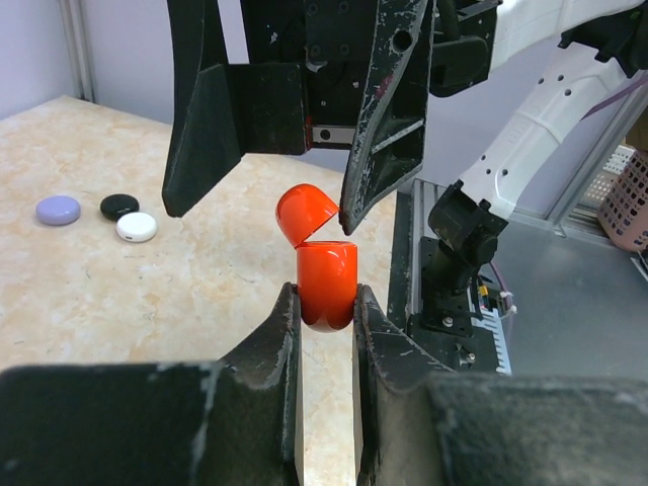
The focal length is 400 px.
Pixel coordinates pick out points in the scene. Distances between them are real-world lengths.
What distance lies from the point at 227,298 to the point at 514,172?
36.8 centimetres

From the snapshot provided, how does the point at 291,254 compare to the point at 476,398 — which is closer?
the point at 476,398

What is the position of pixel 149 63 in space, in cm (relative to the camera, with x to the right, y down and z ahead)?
(-36.1, -36.2, 78.6)

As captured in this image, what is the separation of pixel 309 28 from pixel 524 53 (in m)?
0.617

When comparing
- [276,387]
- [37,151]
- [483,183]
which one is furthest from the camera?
[37,151]

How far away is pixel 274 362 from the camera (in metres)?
0.079

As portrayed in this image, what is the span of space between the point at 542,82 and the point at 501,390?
495 mm

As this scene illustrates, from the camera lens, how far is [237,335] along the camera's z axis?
0.441m

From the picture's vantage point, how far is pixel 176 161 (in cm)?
17.3

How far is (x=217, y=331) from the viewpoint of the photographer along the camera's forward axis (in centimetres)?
43.8

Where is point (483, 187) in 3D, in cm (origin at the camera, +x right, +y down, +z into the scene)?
(18.2, -6.6, 46.6)

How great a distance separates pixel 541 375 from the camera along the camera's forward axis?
18.96 inches

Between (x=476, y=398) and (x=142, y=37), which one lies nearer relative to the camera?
(x=476, y=398)

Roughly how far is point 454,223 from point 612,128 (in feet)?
1.415

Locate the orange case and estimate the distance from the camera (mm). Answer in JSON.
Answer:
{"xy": [327, 284], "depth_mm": 122}

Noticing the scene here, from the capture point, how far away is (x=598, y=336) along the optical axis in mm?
565

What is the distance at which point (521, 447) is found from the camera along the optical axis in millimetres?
31

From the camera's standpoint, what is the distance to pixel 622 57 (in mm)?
386
